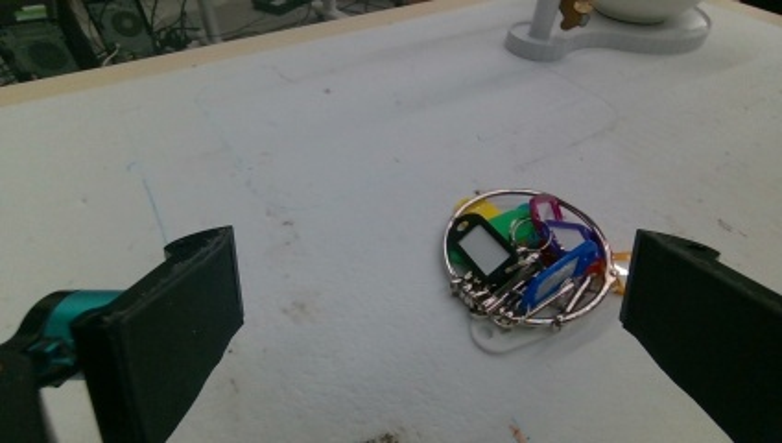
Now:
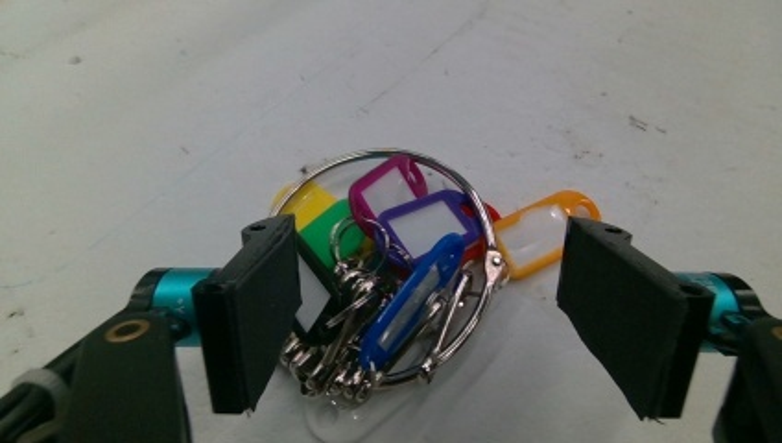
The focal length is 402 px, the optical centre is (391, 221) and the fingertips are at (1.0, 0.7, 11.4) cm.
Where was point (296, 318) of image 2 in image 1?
[478, 267]
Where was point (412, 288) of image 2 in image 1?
[562, 265]
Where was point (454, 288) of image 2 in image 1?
[582, 281]
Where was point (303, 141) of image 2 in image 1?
[477, 175]
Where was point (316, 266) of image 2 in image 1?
[499, 239]
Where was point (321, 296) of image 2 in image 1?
[502, 255]
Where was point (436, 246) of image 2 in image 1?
[578, 247]
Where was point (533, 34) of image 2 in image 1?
[649, 150]
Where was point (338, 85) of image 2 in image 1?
[504, 148]
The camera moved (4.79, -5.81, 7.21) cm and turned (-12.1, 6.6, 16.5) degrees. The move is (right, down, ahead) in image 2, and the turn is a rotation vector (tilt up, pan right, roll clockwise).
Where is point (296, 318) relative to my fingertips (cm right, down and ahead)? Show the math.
In image 1: (478, 267)
Lens distortion: small
With the camera's turn undone = (478, 267) rotated by (12.1, -6.6, -16.5) degrees = (428, 163)
Shift in y = 163 - 318 = -155 px
Pixels from centre = 163 - 221 = -58 px
Depth = (focal length * move down - pixels from centre * move ahead) / shift = (402 * (-5.81) - (-58) * 7.21) / (-155) = (-2335.62 - (-418.18)) / (-155) = -1917.44 / (-155) = 12.4 cm
Right of the camera = (x - centre x) * depth / focal length = (296 - 391) * 12.4 / 402 = -2.9 cm
Down from the camera = (y - centre y) * depth / focal length = (318 - 221) * 12.4 / 402 = 3.0 cm
Offset = (right, down, depth) - fingertips = (-2.9, 3.0, 12.4) - (1.0, 0.7, 11.4) = (-3.9, 2.3, 1.0) cm
Between the fingers? no
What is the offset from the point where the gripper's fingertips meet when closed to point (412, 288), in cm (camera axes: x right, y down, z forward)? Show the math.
In image 1: (562, 265)
Lens distortion: small
With the camera's turn undone = (562, 265) rotated by (12.1, -6.6, -16.5) degrees = (505, 138)
Shift in y = 138 - 288 = -150 px
Pixels from centre = 138 - 221 = -83 px
Depth = (focal length * move down - pixels from centre * move ahead) / shift = (402 * (-5.81) - (-83) * 7.21) / (-150) = (-2335.62 - (-598.43)) / (-150) = -1737.19 / (-150) = 11.6 cm
Right of the camera = (x - centre x) * depth / focal length = (412 - 391) * 11.6 / 402 = 0.6 cm
Down from the camera = (y - centre y) * depth / focal length = (288 - 221) * 11.6 / 402 = 1.9 cm
Offset = (right, down, depth) - fingertips = (0.6, 1.9, 11.6) - (1.0, 0.7, 11.4) = (-0.4, 1.2, 0.2) cm
Between the fingers? maybe
